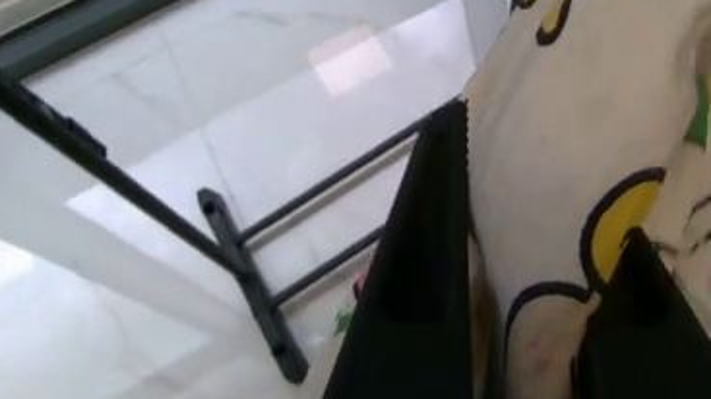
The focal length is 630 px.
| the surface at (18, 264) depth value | 1.309 m |
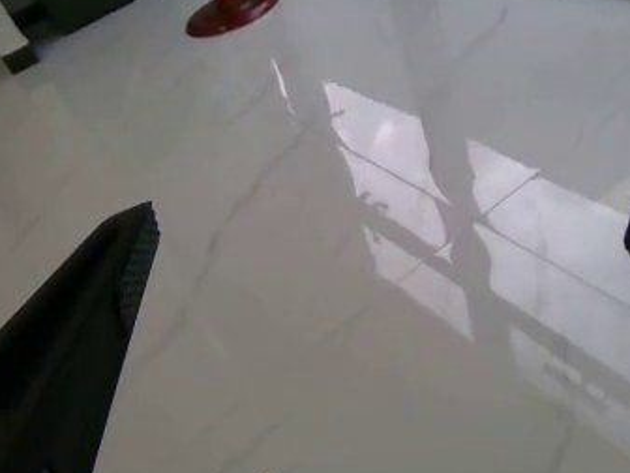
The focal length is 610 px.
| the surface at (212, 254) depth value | 1.368 m |
